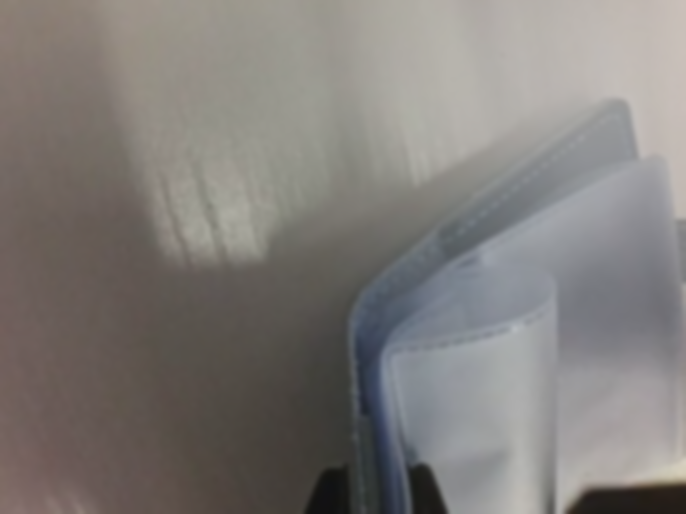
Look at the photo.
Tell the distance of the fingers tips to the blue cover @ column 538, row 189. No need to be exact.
0.07 meters

